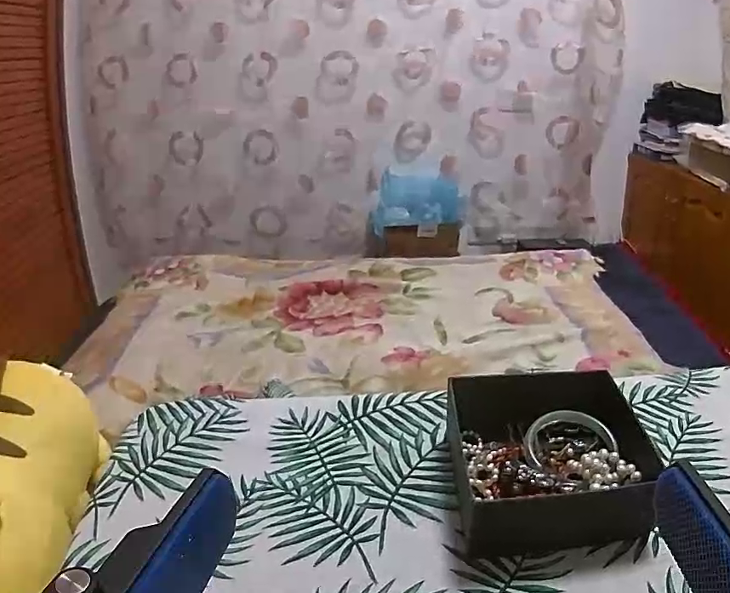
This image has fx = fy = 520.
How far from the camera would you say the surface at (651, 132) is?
2012 millimeters

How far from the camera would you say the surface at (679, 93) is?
1825 millimeters

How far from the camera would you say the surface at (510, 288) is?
1341 millimeters

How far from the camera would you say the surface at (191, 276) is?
1396 millimeters

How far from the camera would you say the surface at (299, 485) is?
369 millimeters

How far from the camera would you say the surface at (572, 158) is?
2109 millimeters

